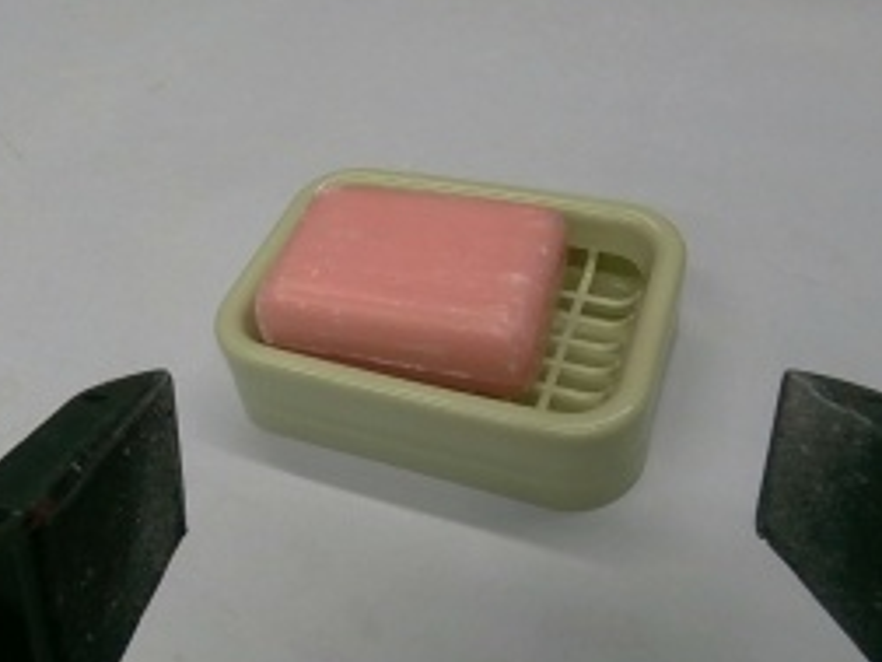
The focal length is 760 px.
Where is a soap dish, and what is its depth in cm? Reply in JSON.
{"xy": [547, 446], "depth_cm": 18.2}
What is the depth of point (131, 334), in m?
0.263
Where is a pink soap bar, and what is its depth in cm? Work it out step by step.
Position in the image: (411, 281)
Opposite edges: (286, 249), (552, 310)
Apparent size = sqrt((552 - 286)^2 + (310 - 249)^2) = 273 px
Actual size: about 7.4 cm
Depth = focal length * actual size / apparent size = 760 * 7.4 / 273 = 20.6 cm
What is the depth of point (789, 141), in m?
0.273
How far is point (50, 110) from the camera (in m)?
0.362
